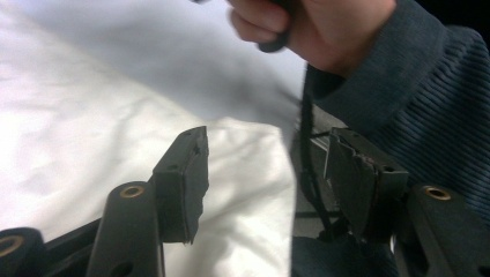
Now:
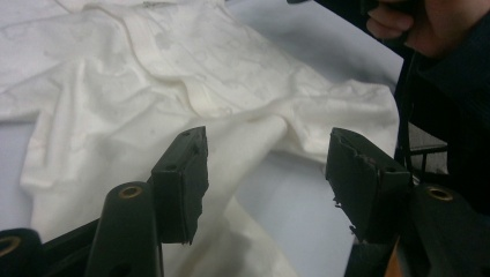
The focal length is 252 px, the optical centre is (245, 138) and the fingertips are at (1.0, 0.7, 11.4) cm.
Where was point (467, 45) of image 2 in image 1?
[367, 69]
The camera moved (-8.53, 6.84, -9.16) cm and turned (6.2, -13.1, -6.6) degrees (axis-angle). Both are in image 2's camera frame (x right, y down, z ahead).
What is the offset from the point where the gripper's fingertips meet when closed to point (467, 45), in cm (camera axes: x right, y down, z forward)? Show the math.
Match in image 1: (367, 69)
Lens distortion: small
With the camera's turn undone = (367, 69) rotated by (-6.2, 13.1, 6.6) degrees = (451, 109)
Parallax in y = 109 - 45 = 64 px
Pixels from centre = 109 - 138 = -29 px
Depth = (focal length × move down - pixels from centre × move ahead) / parallax = (252 × 6.84 - (-29) × (-9.16)) / 64 = (1723.68 - 265.64) / 64 = 1458.04 / 64 = 22.8 cm
Right of the camera ≈ 20.3 cm
Down from the camera ≈ -8.5 cm
From the fingertips = (right, down, depth) - fingertips = (20.3, -8.5, 22.8) - (1.0, 0.7, 11.4) = (19.3, -9.2, 11.4) cm
Would the fingertips close on that exact spot? no
